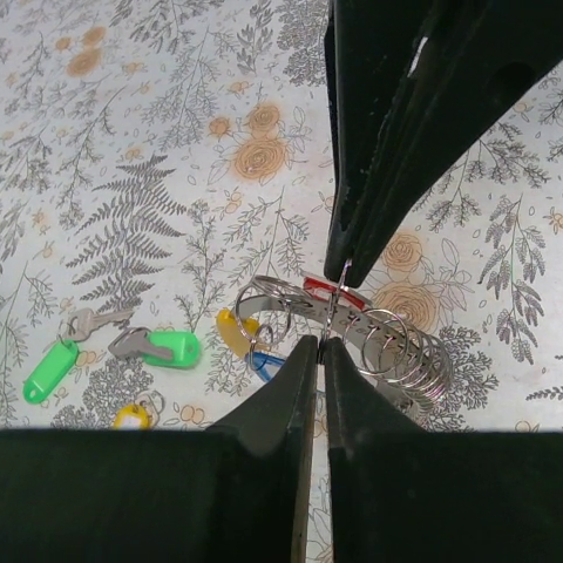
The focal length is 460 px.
- Going straight to the yellow tag at pixel column 133, row 416 from the coil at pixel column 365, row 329, does the wrist move toward the image's left or right side?
- Left
- If you nudge a selection box from the yellow tag at pixel column 133, row 416 to the coil on this image using arrow keys, do you press left or right?
- Right
- Does the yellow tag at pixel column 133, row 416 miss out on being the more distant of it and the coil from the lens?
- No
